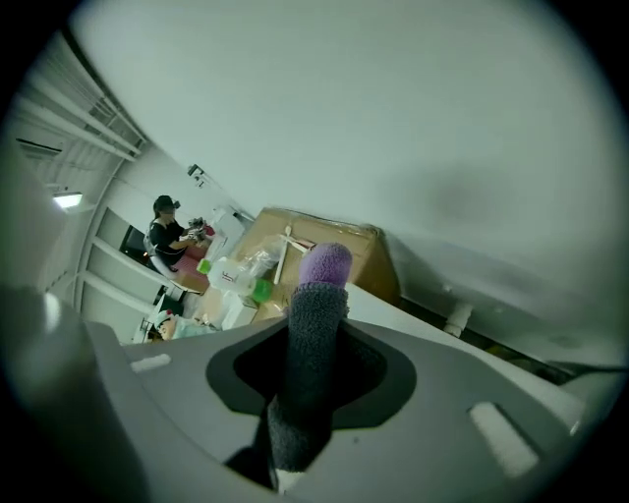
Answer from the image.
### Estimate the camera's range to the cloth at 317,294. Report lengths in millimetres. A rough figure will do. Spell it out.
eighty-eight millimetres

### Which is at less depth: the surface at 306,122 or the surface at 367,334?
the surface at 367,334

### Determine the distance from the surface at 367,334 to the surface at 386,138. Report lengths in millimetres. A rough figure will do. Spell it out.
one hundred sixty-nine millimetres

